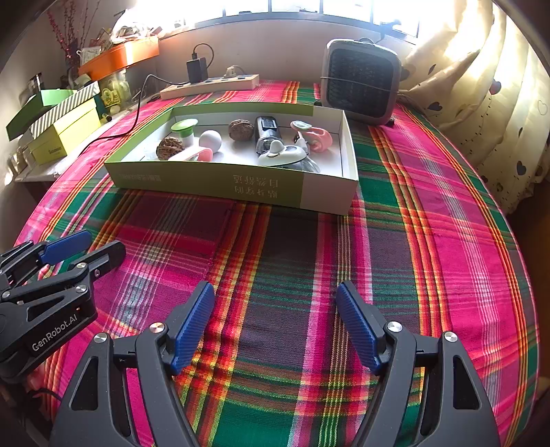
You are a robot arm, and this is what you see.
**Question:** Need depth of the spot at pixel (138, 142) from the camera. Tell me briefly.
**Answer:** 0.204 meters or so.

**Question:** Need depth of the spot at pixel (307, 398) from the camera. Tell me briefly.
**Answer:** 0.084 meters or so.

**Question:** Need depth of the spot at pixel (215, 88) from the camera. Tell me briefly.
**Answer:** 0.400 meters or so.

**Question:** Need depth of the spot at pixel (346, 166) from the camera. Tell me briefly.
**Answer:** 0.179 meters or so.

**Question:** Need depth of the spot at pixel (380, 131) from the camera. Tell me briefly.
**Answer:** 0.265 meters or so.

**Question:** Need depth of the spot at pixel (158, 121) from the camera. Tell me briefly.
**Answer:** 0.228 meters or so.

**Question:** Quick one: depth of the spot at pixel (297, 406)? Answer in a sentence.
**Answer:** The camera is 0.081 meters from the spot at pixel (297, 406).

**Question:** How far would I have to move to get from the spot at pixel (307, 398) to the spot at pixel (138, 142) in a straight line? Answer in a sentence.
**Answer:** That's roughly 0.292 meters.

